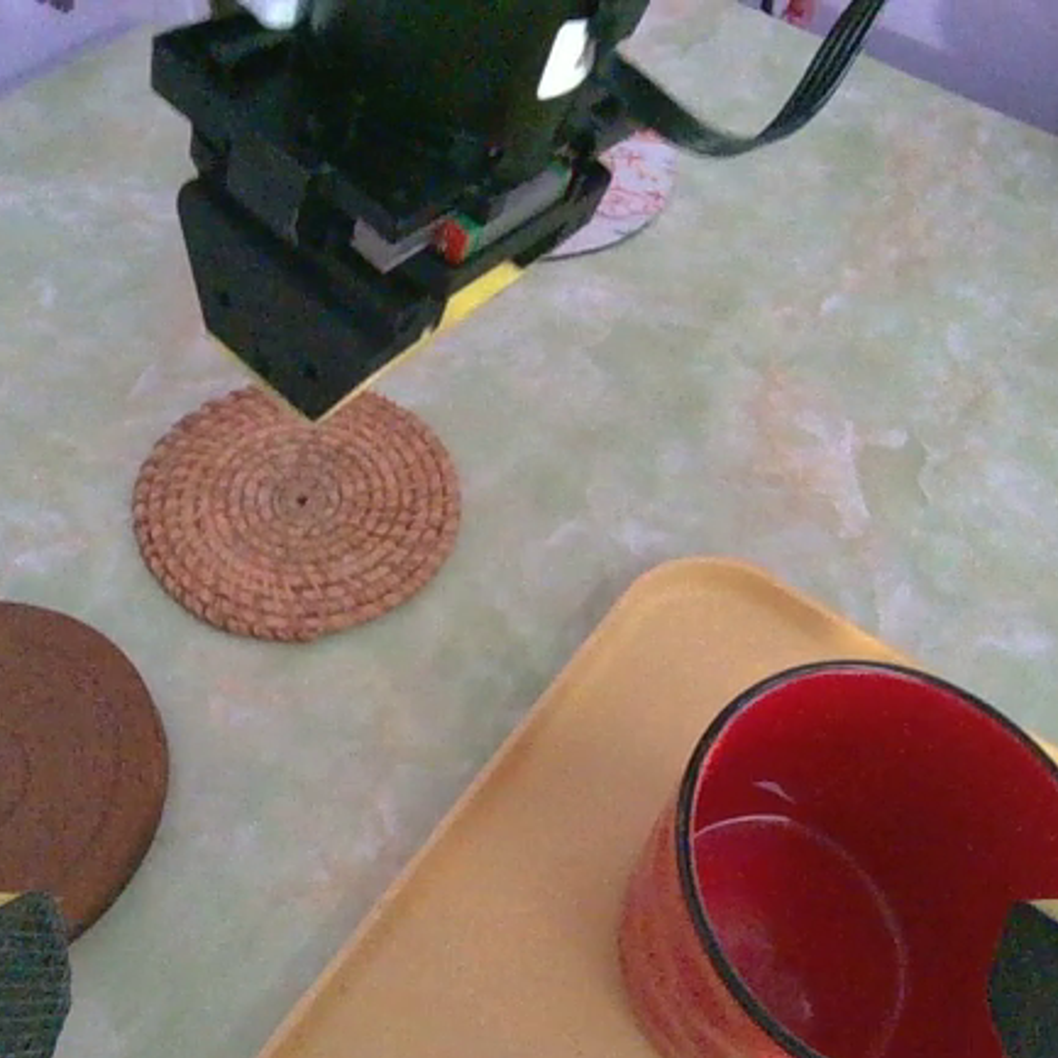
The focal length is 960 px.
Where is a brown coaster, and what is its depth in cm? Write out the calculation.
Position in the image: (287, 526)
Endpoints: (135, 512), (457, 519)
Size in pixels = √((457 − 135)² + (519 − 512)²) = 322 px
Physical size ≈ 10.6 cm
Depth = focal length × physical size ÷ size in pixels = 960 × 10.6 ÷ 322 = 31.6 cm
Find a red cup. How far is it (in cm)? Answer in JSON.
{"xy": [841, 861], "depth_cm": 26.4}
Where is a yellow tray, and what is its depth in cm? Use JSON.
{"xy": [467, 1015], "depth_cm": 24.1}
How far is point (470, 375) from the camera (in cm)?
36.7
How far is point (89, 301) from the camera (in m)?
0.369
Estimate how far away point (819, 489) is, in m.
0.353
